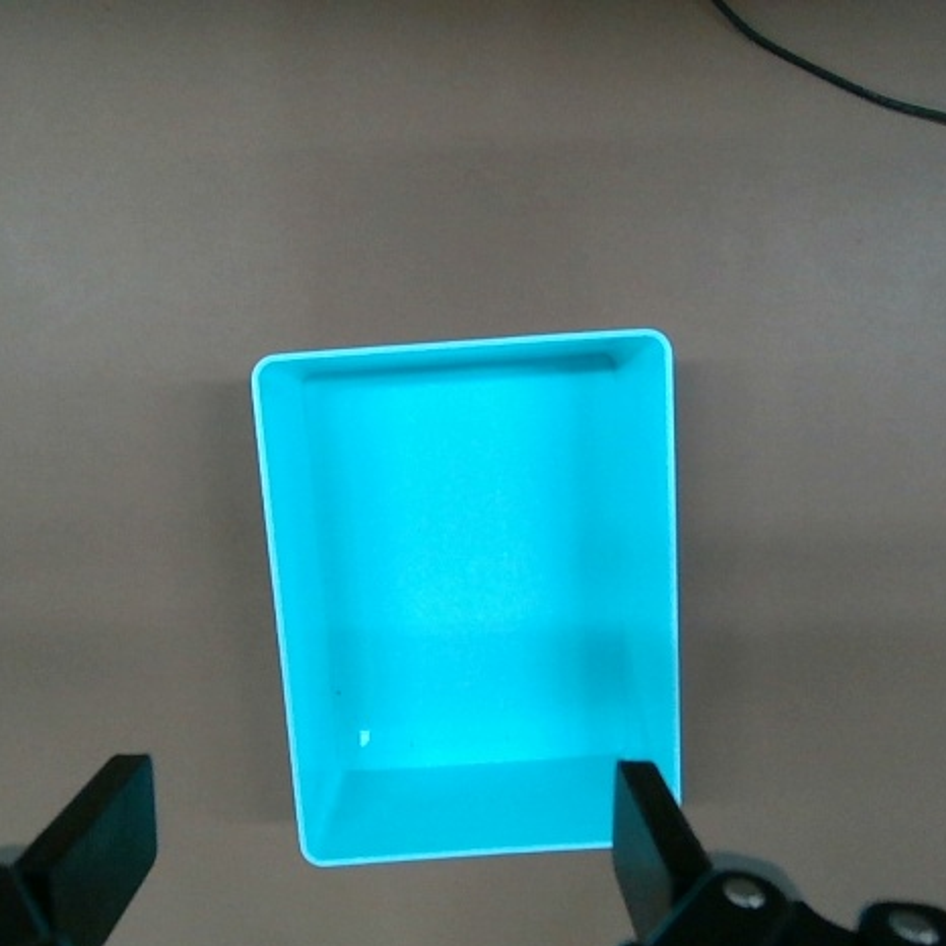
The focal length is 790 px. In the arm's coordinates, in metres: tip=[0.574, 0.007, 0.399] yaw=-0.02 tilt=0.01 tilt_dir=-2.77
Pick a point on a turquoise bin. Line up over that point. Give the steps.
Turquoise bin: at (467, 496)
Where the gripper would land: (429, 506)
Gap right in the image ≈ 0.027 m
Gap up in the image ≈ 0.008 m
Image right, in the arm's axes = (cos(yaw), sin(yaw)) = (cos(-0.02), sin(-0.02)) = (1.000, -0.020)
Image up, in the arm's axes = (-sin(yaw), cos(yaw)) = (0.020, 1.000)
Move = gap right * image right + gap up * image up = 0.027 * (1.000, -0.020) + 0.008 * (0.020, 1.000) = (0.027, 0.007) m
Target = tip + move = (0.574, 0.007) + (0.027, 0.007) = (0.601, 0.014) m
Distance to move = sqrt(0.027^2 + 0.007^2) = 0.028 m
Already lined up (within 0.02 m)? 0.028 >= 0.02, so no
